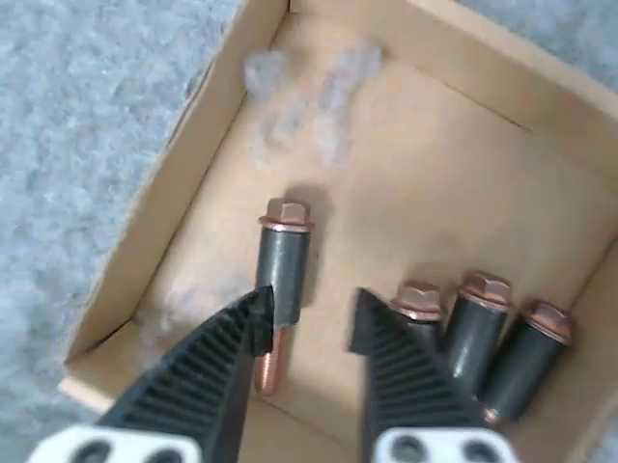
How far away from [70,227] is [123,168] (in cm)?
3.7

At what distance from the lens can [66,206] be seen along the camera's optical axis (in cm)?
20.1

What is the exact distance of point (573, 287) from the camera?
0.627 ft

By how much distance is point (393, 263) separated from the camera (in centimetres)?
19.4

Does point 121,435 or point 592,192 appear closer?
point 121,435

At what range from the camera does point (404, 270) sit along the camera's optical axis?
194 millimetres

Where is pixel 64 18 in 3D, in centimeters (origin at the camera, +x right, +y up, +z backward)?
(-11.3, 9.5, -19.3)

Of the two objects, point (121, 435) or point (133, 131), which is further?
point (133, 131)

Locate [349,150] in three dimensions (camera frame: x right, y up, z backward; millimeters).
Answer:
(14, 36, -190)

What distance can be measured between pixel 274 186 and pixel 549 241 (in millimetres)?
123

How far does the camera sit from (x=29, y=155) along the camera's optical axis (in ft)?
0.651

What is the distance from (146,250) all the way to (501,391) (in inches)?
6.30

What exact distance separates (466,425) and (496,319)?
0.357 feet

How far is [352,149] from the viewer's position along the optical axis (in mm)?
190

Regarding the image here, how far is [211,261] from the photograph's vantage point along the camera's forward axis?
19.6 centimetres

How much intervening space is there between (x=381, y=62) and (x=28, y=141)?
162 mm

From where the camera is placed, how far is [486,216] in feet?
0.626

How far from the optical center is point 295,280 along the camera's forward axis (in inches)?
7.21

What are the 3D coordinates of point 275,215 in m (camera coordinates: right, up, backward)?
(-0.018, 0.007, -0.184)

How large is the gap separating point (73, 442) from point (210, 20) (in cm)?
17.5

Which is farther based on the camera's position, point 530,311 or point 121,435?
point 530,311
